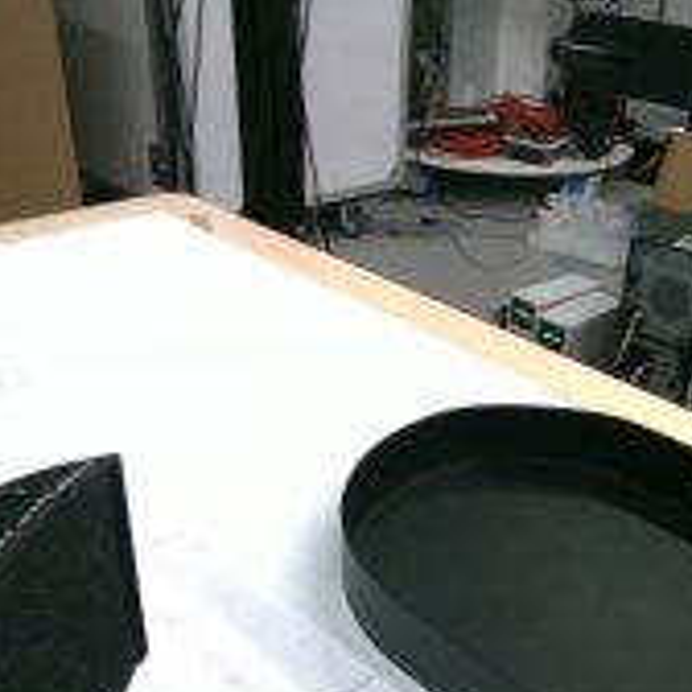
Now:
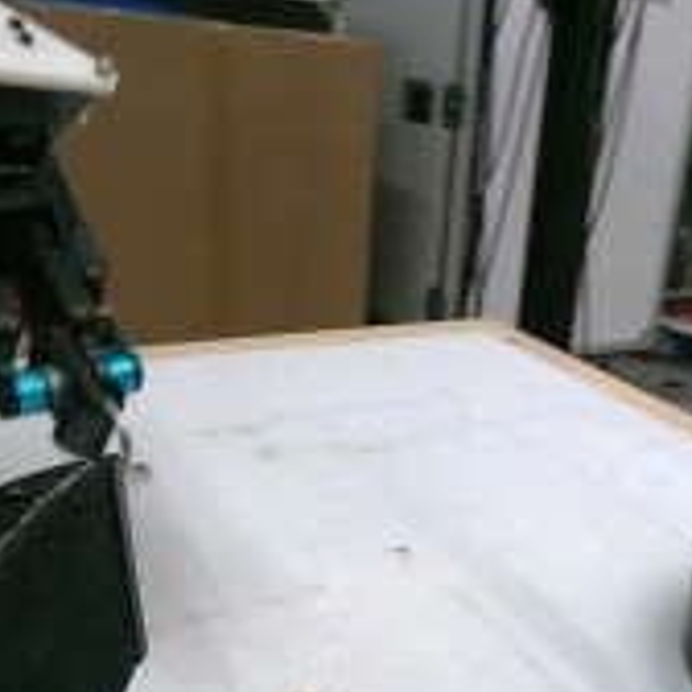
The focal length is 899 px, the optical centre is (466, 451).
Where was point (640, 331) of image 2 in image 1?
[388, 170]
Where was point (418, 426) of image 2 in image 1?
[67, 343]
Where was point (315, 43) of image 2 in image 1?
out of view
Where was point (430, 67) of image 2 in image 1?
out of view
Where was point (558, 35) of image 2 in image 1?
out of view
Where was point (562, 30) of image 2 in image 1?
out of view
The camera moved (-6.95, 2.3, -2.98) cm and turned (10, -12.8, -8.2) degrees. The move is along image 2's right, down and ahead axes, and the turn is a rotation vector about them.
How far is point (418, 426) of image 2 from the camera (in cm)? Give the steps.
Match in image 1: (67, 343)
Lens distortion: small
Without the rotation = (67, 343) rotated by (-10, 12.8, 8.2) degrees = (298, 465)
Shift in x = 298 - 418 = -120 px
Pixels from centre = 298 - 466 = -168 px
Depth = (focal length * move right - pixels from centre * move ahead) / shift = (899 * (-6.95) - (-168) * (-2.98)) / (-120) = (-6248.05 - 500.64) / (-120) = -6748.69 / (-120) = 56.2 cm
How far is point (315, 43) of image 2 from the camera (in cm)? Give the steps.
Match in image 1: out of view, so can't triangulate
Depth by eye: about 186.6 cm
